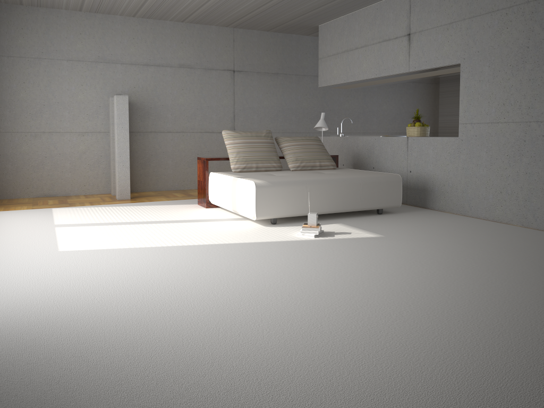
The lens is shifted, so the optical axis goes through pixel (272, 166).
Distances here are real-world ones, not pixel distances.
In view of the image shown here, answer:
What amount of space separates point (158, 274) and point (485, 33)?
4743 millimetres

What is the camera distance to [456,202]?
6178 millimetres

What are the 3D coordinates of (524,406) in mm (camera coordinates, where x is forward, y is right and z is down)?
(1806, 971, 922)

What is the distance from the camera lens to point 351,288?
3.20m

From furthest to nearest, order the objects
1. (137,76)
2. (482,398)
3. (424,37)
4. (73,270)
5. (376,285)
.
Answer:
(137,76)
(424,37)
(73,270)
(376,285)
(482,398)

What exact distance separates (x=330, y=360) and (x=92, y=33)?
7531 mm

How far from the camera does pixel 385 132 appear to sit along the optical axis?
11.1 meters

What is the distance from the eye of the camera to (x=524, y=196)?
5.30 m

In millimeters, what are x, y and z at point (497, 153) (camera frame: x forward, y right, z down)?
(5594, 2686, -150)

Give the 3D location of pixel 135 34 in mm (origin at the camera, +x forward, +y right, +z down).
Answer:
(8419, -2443, -2360)

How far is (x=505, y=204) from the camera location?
18.1ft

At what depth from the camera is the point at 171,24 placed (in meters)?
8.70

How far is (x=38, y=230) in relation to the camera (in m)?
5.12

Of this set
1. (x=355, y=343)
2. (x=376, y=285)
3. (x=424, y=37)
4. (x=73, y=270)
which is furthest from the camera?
(x=424, y=37)

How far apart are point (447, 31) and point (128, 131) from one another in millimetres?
4971

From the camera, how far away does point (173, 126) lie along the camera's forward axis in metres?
8.82

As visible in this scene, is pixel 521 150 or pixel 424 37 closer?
pixel 521 150

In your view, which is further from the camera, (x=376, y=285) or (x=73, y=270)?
(x=73, y=270)

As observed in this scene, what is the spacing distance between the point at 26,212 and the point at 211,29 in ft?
15.6

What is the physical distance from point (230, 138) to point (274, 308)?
414 cm

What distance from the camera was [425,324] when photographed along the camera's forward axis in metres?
2.59

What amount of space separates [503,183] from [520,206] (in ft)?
1.09
